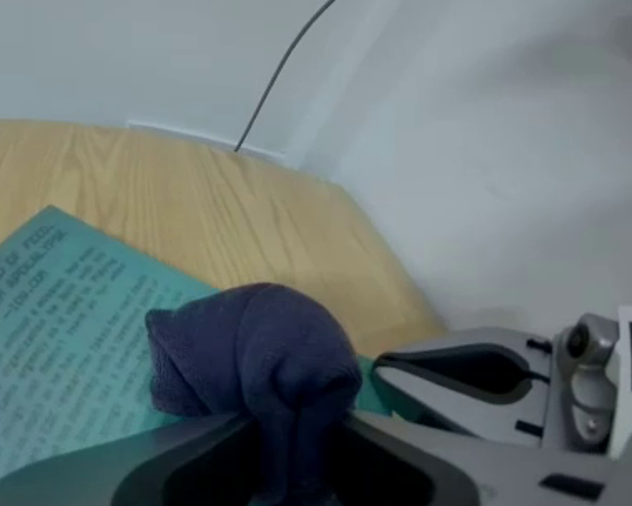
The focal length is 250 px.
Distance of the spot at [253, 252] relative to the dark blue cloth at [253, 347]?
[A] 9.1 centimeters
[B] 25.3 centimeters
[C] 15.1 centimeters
[C] 15.1 centimeters
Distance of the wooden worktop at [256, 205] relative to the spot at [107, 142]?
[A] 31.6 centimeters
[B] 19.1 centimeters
[B] 19.1 centimeters
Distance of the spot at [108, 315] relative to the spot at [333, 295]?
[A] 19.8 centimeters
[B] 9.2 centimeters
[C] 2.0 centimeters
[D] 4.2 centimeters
[A] 19.8 centimeters
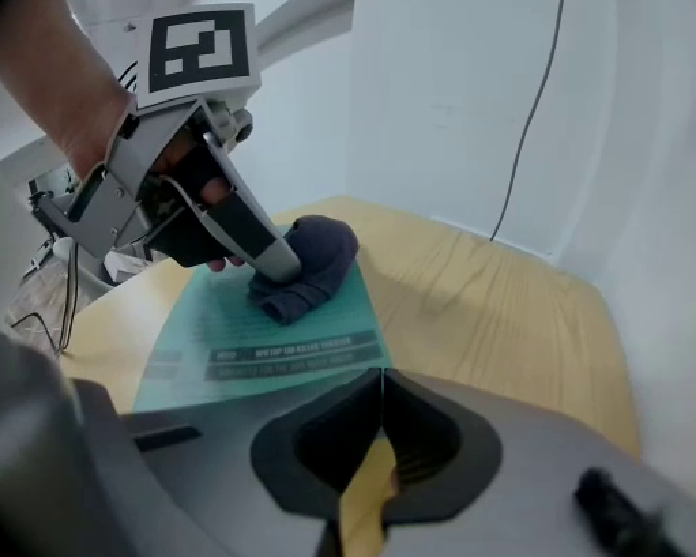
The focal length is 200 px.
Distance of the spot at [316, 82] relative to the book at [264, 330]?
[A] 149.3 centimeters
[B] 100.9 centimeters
[B] 100.9 centimeters
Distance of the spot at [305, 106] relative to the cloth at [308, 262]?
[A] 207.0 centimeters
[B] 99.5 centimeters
[B] 99.5 centimeters
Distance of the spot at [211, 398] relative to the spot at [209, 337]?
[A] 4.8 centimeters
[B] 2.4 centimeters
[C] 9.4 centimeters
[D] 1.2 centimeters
[A] 4.8 centimeters
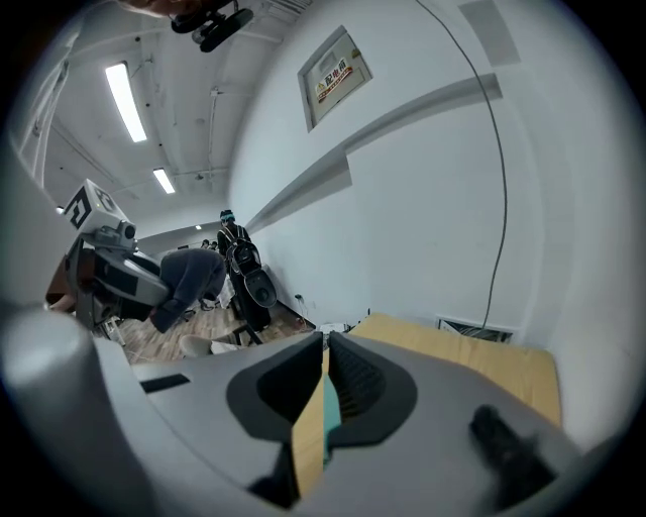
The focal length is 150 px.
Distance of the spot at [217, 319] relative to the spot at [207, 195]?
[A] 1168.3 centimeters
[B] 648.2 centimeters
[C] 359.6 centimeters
[C] 359.6 centimeters
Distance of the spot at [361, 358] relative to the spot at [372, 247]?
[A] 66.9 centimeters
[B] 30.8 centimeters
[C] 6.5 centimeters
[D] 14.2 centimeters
[A] 66.9 centimeters
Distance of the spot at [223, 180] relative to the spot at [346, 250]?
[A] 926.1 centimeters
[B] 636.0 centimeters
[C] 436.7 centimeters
[C] 436.7 centimeters
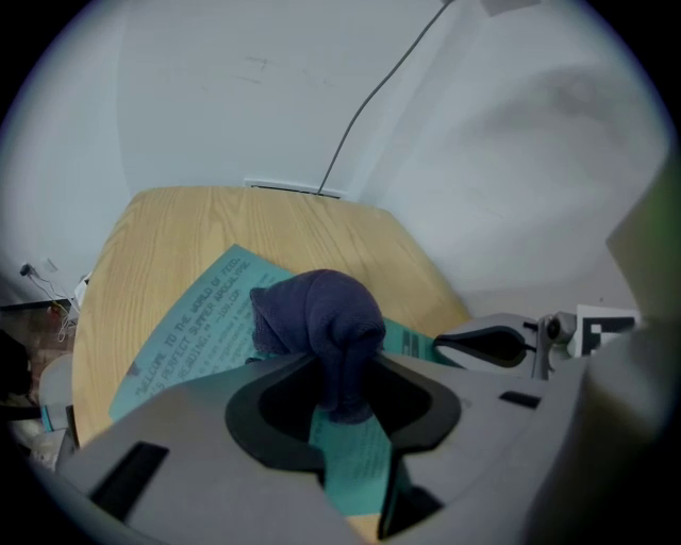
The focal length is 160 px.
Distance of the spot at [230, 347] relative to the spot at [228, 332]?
1.0 centimeters
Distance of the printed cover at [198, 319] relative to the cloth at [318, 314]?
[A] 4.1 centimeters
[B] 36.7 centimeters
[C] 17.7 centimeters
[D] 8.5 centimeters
[D] 8.5 centimeters
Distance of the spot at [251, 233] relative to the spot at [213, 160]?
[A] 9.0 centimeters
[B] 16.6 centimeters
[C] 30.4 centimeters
[C] 30.4 centimeters
